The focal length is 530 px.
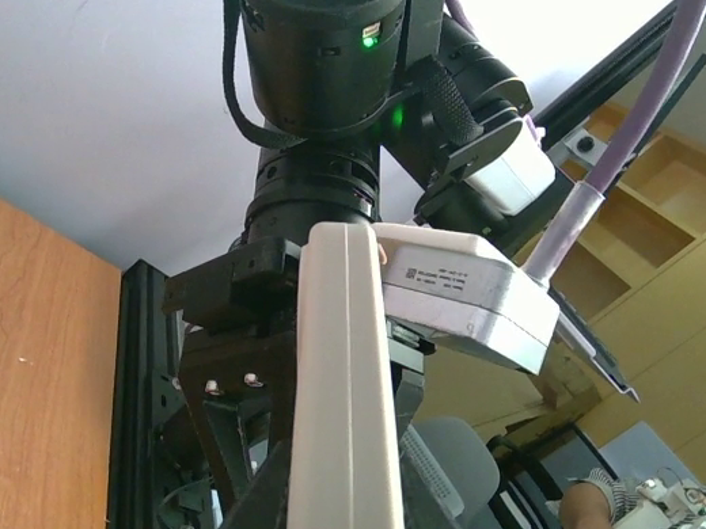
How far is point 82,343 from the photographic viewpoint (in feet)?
1.75

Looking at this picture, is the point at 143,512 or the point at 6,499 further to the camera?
the point at 143,512

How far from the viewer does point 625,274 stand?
3.63m

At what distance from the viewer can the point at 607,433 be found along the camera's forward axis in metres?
3.12

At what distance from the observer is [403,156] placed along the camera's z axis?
26.4 centimetres

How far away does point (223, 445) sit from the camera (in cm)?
18.6

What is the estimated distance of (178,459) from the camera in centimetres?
49.7

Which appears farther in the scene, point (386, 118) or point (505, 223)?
point (505, 223)

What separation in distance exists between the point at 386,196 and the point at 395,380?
623 mm

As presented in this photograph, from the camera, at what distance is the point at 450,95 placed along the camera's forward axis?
9.15 inches

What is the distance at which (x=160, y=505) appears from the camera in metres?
0.45

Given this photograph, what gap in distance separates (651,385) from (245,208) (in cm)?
315.5

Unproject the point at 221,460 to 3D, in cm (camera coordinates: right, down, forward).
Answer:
(-4.6, 6.9, 18.3)

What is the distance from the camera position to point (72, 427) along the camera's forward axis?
1.471 feet

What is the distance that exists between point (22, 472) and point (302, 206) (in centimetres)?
33.6

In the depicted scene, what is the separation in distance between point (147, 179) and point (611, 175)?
61.5 centimetres

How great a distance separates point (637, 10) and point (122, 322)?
2.641ft

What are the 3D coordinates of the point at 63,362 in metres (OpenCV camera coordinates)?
(-0.278, 0.094, 0.493)

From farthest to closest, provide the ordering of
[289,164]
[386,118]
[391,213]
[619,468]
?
[619,468], [391,213], [386,118], [289,164]

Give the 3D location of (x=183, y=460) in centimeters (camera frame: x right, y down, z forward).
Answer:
(-16.2, 18.8, 49.7)

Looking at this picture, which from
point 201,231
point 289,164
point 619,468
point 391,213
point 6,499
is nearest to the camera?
point 289,164

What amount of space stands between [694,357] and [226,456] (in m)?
3.56

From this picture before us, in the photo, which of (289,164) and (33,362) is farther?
(33,362)
